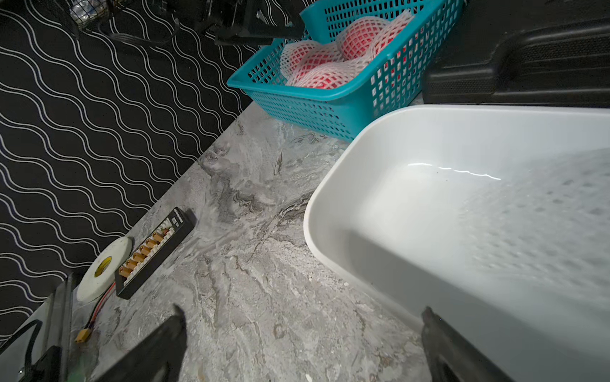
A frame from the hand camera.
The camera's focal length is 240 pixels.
Input: How far away from the viewer does the white tub at pixel <381, 132> sit in cm? Roughly is fine. Write numbers in words.
Output: twenty-four centimetres
Input: How far away from the viewer does pixel <267, 219> sit in cm? Roughly is fine. Write numbers in words.
Output: thirty-three centimetres
Input: How far away from the viewer does pixel <330, 118> sit in cm? Roughly is fine. Write numbers in words.
Output: thirty centimetres
Input: How far away from the viewer does pixel <239, 140> sit in cm? Roughly is fine. Write numbers in words.
Output: fifty-four centimetres
Input: How far away from the viewer does pixel <106, 225> sit in cm? Roughly is fine. Write numbers in words.
Output: fifty-six centimetres
Input: How far away from the viewer does pixel <112, 372> sit in cm? Roughly is fine. Write numbers in words.
Output: seven centimetres
Input: What is the distance between the camera and pixel <28, 326> in cm? Roughly is fine. Write numbers in words.
Output: forty-six centimetres
Input: What's the depth of pixel <175, 2> in this frame in cm? Roughly is fine. Write numbers in words.
Output: twenty-six centimetres
